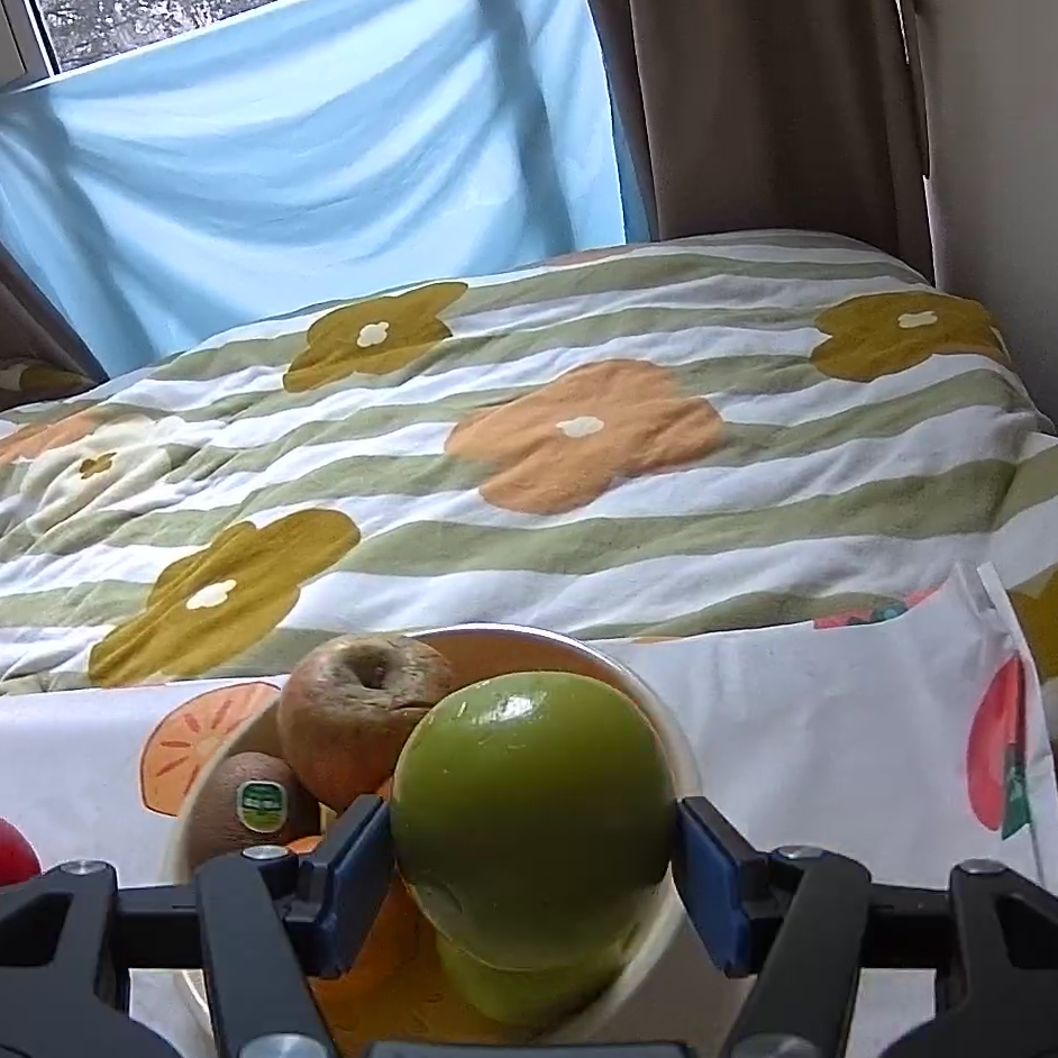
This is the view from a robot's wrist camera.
### Imagine someone sliding the kiwi near x=248, y=804 over to the large green apple near x=529, y=799. Right or left, in the image?
right

### With respect to the cream round fruit bowl near x=685, y=992, is the kiwi near x=248, y=804 on the right or the left as seen in the photo?
left

### Is a finger opening of 5.9 cm wide enough for the large green apple near x=529, y=799?
yes

### To head to the large green apple near x=529, y=799, should the cream round fruit bowl near x=685, y=992 move down or up in the image?
up

### What depth direction, closer to the camera or farther from it, takes the large green apple near x=529, y=799 to the cream round fruit bowl near x=685, y=992?
farther

